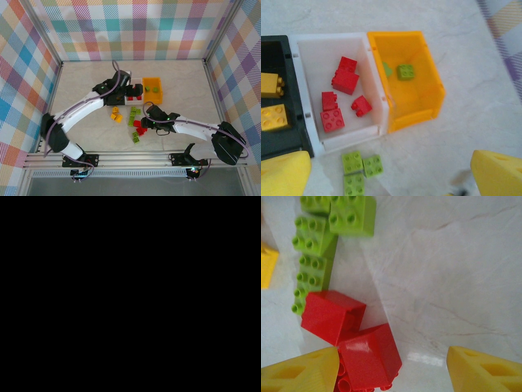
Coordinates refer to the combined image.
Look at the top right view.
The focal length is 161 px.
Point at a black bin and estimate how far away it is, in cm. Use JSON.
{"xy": [277, 143], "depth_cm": 25.2}
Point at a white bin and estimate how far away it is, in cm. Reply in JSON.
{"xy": [315, 49], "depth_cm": 26.3}
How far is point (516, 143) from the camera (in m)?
0.448
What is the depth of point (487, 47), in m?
0.529
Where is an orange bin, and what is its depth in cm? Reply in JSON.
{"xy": [413, 116], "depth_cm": 30.4}
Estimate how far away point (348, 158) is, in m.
0.269
